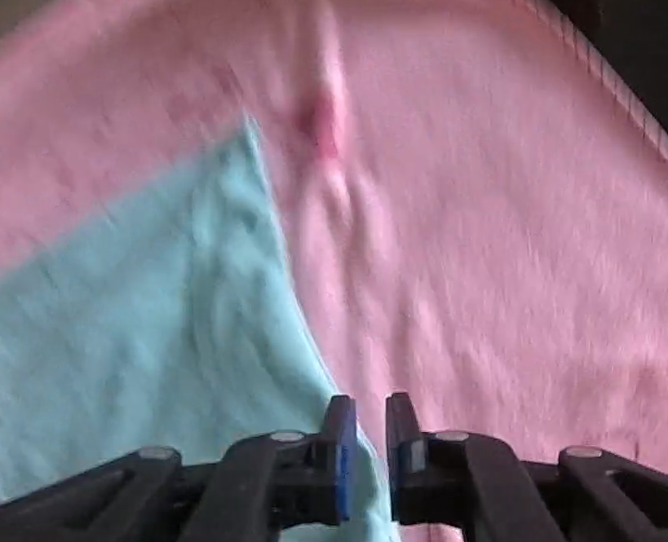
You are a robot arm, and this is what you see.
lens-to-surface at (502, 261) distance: 21.2 cm.
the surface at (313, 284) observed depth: 23.5 cm.
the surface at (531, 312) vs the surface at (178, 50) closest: The surface at (531, 312).
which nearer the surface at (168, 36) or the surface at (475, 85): The surface at (475, 85).
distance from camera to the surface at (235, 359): 21.7 cm.
